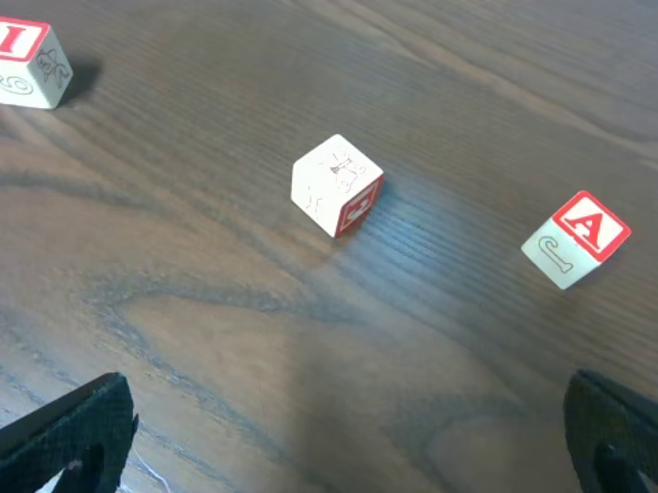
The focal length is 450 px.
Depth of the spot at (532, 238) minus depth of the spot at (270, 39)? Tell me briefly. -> About -6.6 cm.
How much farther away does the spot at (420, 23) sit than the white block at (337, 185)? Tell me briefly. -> Roughly 11.1 cm.
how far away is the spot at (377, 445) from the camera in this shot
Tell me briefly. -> 17.5 cm, roughly.
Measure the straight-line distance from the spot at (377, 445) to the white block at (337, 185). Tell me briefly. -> Approximately 10.9 cm.
